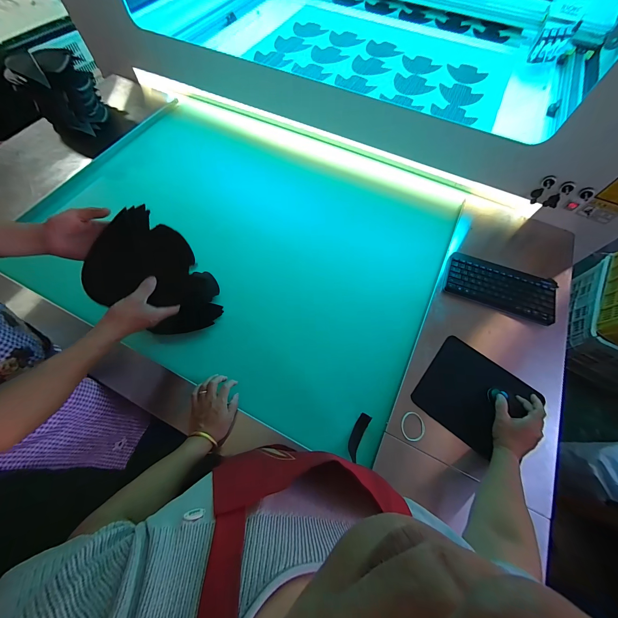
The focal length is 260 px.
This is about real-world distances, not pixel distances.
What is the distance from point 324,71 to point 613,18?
1366 millimetres

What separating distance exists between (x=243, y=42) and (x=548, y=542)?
2.23m

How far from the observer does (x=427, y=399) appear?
2.007ft

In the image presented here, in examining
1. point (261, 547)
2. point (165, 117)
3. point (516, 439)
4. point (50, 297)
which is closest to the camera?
point (261, 547)

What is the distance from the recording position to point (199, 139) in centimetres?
109.5

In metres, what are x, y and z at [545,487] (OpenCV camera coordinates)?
(0.504, 0.380, 0.556)

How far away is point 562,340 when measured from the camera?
26.17 inches

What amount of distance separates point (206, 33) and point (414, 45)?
1.12 metres

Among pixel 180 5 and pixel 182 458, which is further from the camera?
pixel 180 5

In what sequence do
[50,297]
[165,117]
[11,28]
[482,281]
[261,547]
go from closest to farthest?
[261,547], [482,281], [50,297], [165,117], [11,28]

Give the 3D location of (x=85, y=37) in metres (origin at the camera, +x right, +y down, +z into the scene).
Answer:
(-0.957, -1.161, 1.117)

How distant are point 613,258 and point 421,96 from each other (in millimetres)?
1326

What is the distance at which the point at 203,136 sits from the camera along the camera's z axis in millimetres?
1097

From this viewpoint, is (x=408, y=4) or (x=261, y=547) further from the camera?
(x=408, y=4)

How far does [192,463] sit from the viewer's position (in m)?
0.46

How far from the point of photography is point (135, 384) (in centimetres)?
71.6

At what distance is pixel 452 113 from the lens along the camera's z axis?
116.8cm

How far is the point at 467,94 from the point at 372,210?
2.693 ft

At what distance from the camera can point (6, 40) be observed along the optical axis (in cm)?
144.3

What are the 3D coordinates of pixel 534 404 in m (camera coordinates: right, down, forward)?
(0.492, 0.209, 0.570)

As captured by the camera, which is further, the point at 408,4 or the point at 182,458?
the point at 408,4

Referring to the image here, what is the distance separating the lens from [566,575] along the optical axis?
0.90m

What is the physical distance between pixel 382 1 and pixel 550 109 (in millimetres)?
1325
